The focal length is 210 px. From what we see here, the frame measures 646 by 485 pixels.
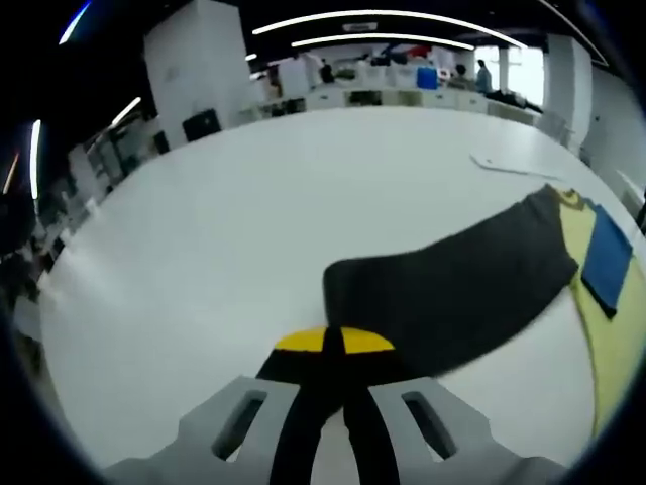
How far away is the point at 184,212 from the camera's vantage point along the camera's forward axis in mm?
311

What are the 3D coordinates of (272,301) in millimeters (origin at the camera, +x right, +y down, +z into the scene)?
(-48, 53, 167)

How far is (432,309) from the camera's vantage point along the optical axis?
5.11 inches

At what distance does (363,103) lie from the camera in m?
3.905

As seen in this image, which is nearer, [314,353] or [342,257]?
[314,353]

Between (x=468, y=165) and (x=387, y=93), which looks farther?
(x=387, y=93)

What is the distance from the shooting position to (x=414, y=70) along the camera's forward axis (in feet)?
5.159

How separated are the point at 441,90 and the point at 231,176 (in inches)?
87.71

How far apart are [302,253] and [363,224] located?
7.0 cm

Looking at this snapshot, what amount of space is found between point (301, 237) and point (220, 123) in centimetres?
240.2

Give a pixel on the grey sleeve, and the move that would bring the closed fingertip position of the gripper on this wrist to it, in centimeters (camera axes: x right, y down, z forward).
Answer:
(454, 288), offset (9.7, -1.2, 1.6)

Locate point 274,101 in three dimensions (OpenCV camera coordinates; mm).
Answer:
(-592, -1422, 1870)

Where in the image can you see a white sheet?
[510,165]

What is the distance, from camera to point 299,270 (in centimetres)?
18.8

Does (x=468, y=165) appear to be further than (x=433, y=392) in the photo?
Yes

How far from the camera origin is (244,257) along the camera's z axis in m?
0.210

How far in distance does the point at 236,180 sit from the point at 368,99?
15.140 ft

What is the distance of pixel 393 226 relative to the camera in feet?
0.700

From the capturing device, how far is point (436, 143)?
38.0cm
